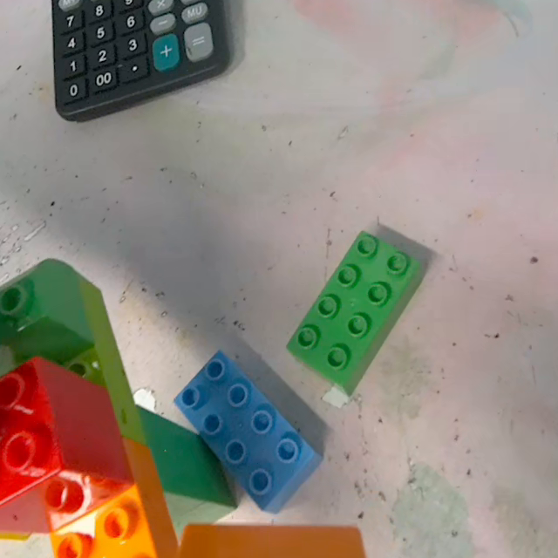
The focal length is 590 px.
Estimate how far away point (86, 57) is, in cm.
39.5
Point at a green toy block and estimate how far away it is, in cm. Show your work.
Pixel: (359, 306)
Opposite edges: (317, 373), (394, 246)
Apparent size = sqrt((394 - 317)^2 + (373 - 246)^2) = 149 px
Actual size: about 6.5 cm
Distance from the camera = focal length * actual size / apparent size = 590 * 6.5 / 149 = 25.7 cm
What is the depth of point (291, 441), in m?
0.251
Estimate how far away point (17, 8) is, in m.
0.470
